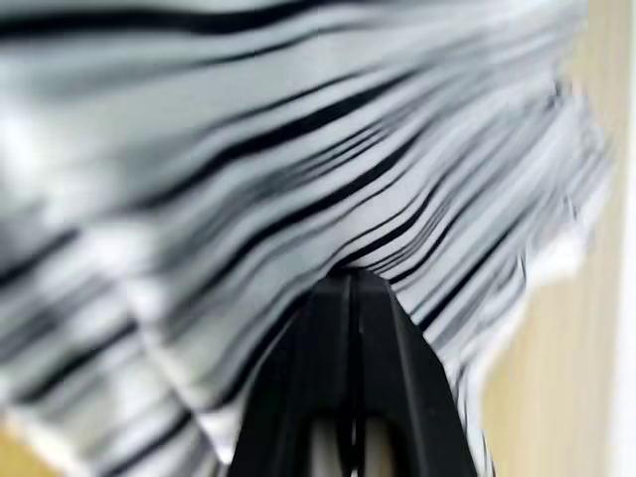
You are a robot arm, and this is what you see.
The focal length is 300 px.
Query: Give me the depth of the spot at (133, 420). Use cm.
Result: 8.1 centimeters.
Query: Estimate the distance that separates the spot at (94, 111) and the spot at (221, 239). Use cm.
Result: 4.2 centimeters.
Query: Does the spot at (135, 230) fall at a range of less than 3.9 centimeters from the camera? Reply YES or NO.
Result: NO.
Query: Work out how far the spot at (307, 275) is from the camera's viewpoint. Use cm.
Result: 8.9 centimeters.
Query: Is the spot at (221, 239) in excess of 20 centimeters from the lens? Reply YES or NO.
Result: NO.
